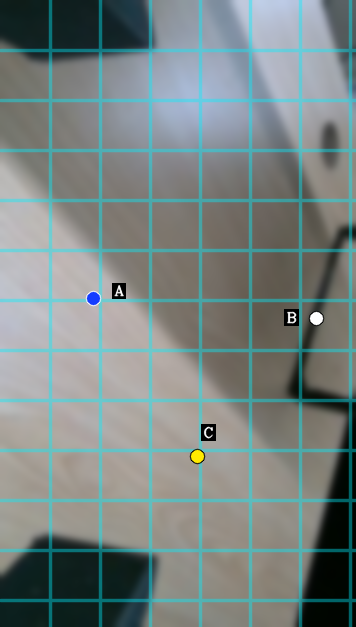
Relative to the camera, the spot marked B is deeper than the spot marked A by 25 centimetres.
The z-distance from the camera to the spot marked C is 38 centimetres.
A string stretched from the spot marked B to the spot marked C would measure 22 centimetres.
